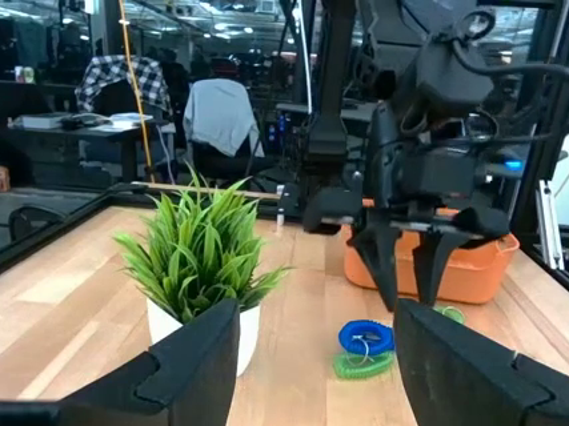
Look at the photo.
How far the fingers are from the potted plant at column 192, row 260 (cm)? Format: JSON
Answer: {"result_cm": 19.6}
